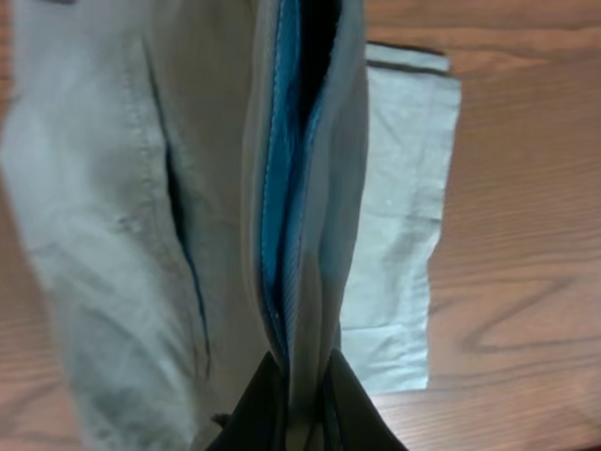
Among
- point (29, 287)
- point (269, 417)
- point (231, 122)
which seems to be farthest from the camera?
point (29, 287)

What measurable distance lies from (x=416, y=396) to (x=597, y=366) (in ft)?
0.582

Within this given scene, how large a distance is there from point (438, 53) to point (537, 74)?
8.0 cm

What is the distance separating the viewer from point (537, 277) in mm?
344

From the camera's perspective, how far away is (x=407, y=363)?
1.151ft

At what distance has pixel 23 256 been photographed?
0.968ft

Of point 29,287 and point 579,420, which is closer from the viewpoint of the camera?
point 29,287

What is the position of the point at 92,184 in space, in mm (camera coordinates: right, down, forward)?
(-148, -29, 288)

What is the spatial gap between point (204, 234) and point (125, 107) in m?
0.103

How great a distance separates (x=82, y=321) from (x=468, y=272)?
309 mm

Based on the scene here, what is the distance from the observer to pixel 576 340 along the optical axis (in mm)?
365

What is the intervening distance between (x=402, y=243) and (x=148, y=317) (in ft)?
0.669

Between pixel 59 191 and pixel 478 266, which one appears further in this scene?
pixel 478 266

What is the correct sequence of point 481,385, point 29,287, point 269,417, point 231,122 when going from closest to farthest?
point 269,417 < point 231,122 < point 29,287 < point 481,385

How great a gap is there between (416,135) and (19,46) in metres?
0.275

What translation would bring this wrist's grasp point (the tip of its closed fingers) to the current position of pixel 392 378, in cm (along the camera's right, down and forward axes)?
(8.0, 10.0, 25.8)

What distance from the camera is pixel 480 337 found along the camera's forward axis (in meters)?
0.353

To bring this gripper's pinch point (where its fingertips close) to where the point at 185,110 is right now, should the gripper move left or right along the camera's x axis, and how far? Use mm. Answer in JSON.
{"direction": "left", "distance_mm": 79}

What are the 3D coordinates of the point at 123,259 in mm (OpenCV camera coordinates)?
(-130, 25, 299)

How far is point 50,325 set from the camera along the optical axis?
12.21 inches

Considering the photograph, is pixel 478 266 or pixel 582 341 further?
pixel 582 341

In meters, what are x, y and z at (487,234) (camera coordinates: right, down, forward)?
(0.153, 0.008, 0.329)

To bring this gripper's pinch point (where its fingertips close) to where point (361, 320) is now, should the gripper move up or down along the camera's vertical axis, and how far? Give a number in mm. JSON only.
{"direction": "down", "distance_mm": 44}

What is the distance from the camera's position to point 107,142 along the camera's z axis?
0.927 ft

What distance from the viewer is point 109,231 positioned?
29.5 cm

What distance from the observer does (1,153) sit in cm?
27.6

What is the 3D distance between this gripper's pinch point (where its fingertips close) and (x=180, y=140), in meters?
0.226
